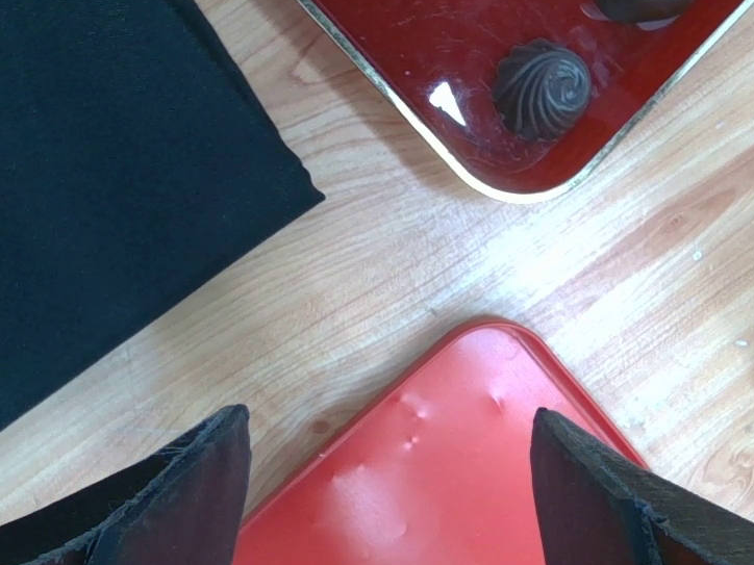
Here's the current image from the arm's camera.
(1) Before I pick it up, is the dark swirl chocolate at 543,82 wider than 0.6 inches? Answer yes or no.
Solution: yes
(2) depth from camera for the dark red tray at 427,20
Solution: 7.9 inches
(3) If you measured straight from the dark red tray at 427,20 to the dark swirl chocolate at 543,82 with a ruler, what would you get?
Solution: 1.6 inches
